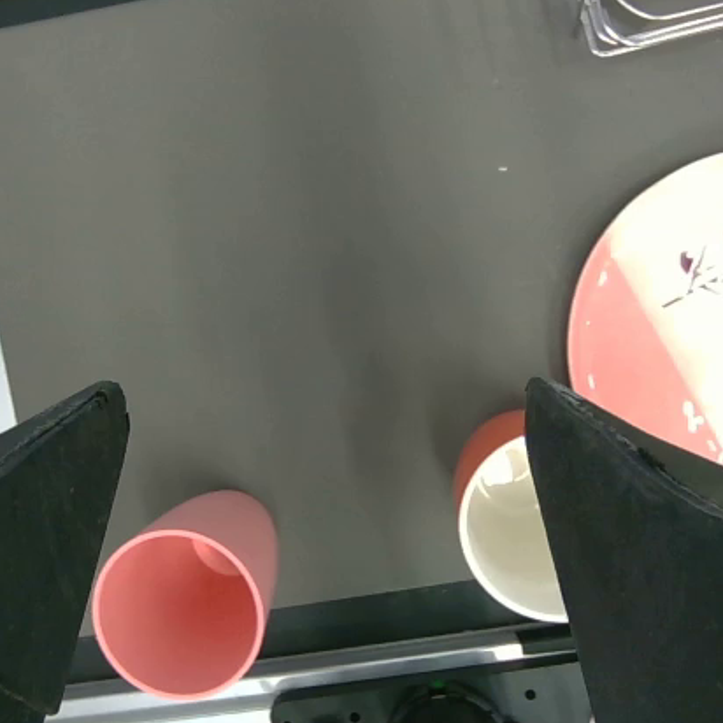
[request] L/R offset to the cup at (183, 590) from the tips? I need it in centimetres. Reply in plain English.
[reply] The off-center distance of the cup at (183, 590) from the gripper centerline is 7.3 cm left.
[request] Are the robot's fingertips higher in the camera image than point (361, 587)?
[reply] Yes.
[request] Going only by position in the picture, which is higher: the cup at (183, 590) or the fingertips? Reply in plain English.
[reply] In the picture, the fingertips appear higher than the cup at (183, 590).
